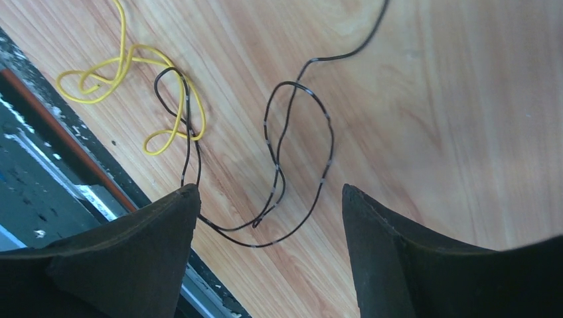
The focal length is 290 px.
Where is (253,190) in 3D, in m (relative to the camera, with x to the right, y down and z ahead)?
(-0.016, 0.021, 0.183)

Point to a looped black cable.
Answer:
(330, 142)

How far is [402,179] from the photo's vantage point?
158 millimetres

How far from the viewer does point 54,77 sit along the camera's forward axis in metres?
0.166

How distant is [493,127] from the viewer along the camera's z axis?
0.441 feet

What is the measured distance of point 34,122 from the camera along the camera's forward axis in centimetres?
19.0

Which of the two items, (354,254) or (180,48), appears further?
(180,48)

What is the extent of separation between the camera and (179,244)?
120mm

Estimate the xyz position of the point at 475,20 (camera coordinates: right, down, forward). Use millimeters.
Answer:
(79, -55, 114)

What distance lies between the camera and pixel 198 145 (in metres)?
0.172

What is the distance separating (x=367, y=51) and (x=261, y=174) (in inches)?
3.55

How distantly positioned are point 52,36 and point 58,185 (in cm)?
11.3

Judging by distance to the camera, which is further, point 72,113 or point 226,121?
point 72,113

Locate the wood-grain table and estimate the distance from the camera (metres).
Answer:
[431, 99], 0.133 metres

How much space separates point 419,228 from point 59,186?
0.243 metres

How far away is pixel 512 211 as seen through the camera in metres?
0.155

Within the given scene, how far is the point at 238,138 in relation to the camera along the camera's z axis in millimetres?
164

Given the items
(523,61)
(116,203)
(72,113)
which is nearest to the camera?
(523,61)

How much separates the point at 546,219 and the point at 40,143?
1.035ft
